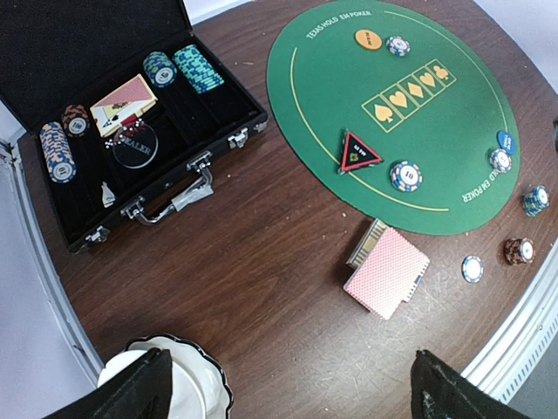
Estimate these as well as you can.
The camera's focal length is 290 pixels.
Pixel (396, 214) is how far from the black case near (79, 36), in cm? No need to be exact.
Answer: approx. 50 centimetres
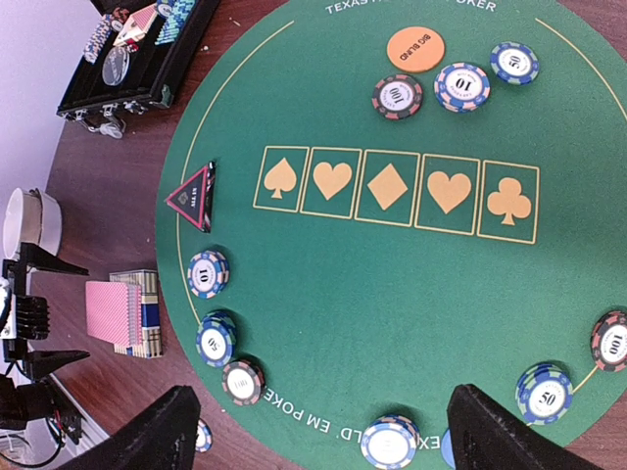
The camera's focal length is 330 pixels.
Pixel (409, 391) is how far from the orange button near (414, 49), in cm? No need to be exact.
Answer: approx. 27 centimetres
